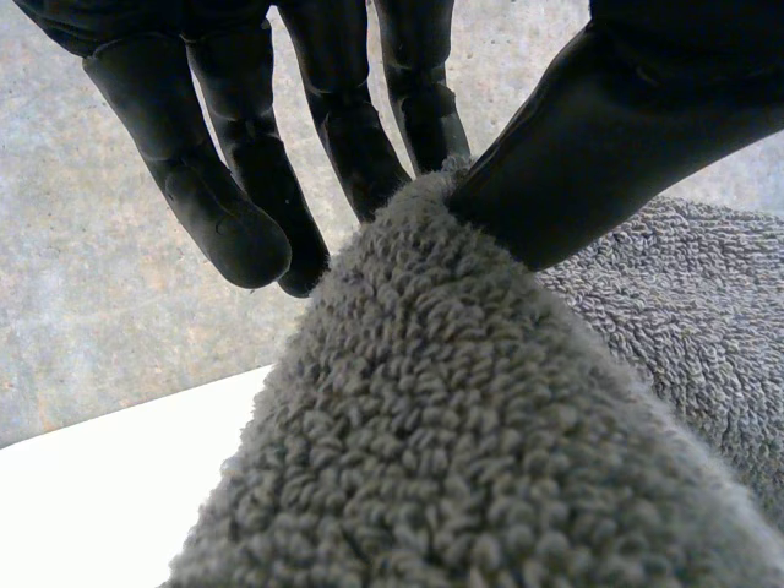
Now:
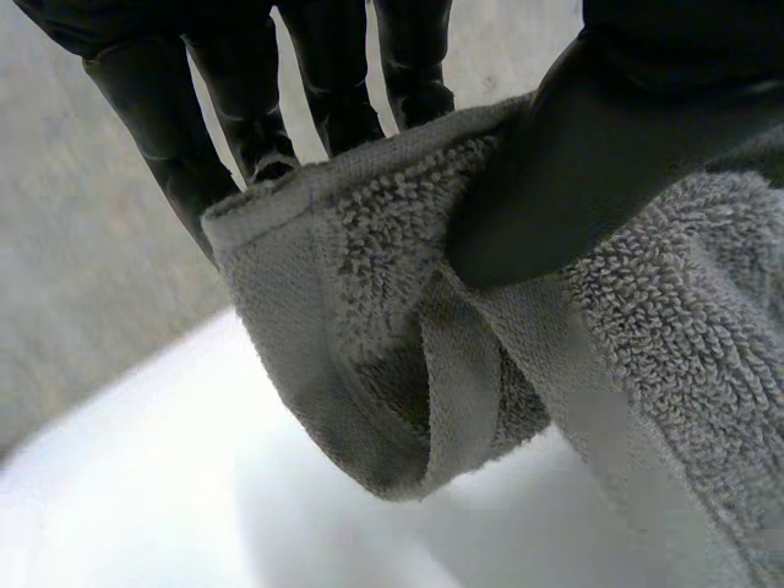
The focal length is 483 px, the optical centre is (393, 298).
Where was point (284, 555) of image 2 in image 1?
out of view
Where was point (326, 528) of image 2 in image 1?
out of view
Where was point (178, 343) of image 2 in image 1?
[169, 399]
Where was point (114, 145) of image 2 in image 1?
[170, 213]
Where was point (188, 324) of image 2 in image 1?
[186, 383]
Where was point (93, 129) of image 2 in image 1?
[157, 197]
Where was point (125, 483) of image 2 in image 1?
[38, 519]
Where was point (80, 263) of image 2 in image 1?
[109, 304]
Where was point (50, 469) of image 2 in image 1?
[1, 485]
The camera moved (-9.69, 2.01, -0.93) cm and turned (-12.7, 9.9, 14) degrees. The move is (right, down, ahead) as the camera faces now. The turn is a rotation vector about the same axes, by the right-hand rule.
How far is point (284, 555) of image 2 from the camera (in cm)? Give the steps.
Match in image 1: out of view, so can't triangulate
Depth by eye ≈ 27.2 cm
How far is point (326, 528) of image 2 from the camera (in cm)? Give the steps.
Match in image 1: out of view, so can't triangulate
Depth by eye ≈ 27.7 cm
